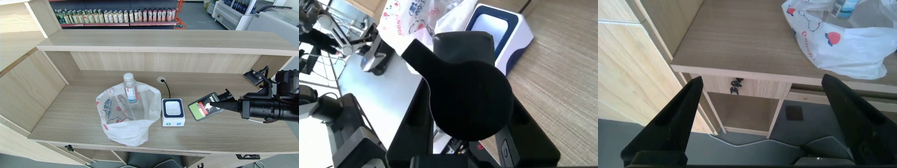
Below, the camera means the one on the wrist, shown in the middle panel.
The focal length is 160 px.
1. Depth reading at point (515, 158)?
approximately 7.2 centimeters
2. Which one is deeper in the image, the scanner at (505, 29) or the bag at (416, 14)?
the bag
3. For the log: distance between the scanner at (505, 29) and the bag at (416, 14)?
approximately 33.6 centimeters
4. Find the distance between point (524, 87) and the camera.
approximately 27.0 centimeters
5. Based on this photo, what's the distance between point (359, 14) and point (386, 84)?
approximately 198.7 centimeters
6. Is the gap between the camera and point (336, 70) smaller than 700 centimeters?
yes
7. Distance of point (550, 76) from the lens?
approximately 25.2 centimeters
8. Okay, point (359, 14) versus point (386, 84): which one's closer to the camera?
point (386, 84)
